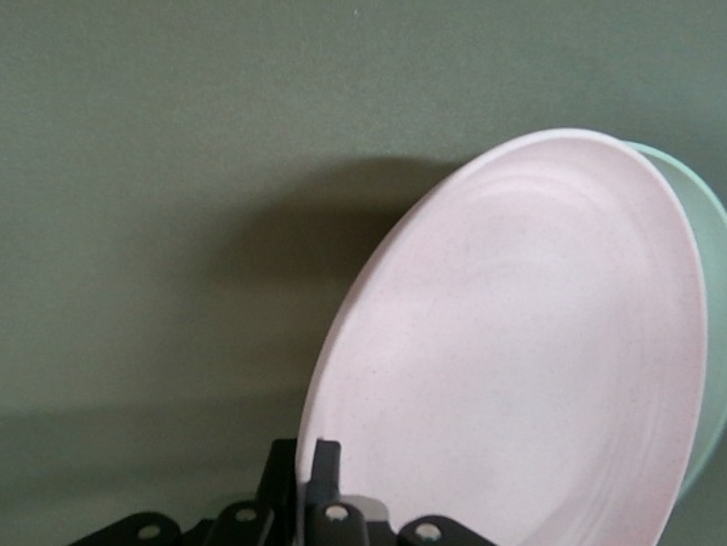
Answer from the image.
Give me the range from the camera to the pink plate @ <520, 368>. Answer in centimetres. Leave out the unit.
21.5
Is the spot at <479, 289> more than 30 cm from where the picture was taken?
No.
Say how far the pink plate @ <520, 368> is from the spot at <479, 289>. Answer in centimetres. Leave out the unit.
4.1
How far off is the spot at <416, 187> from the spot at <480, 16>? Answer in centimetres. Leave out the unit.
6.9
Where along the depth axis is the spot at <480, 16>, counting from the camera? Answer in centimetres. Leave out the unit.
21.3
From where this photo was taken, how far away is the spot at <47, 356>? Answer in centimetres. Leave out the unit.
17.4
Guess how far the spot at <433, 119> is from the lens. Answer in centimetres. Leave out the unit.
21.2
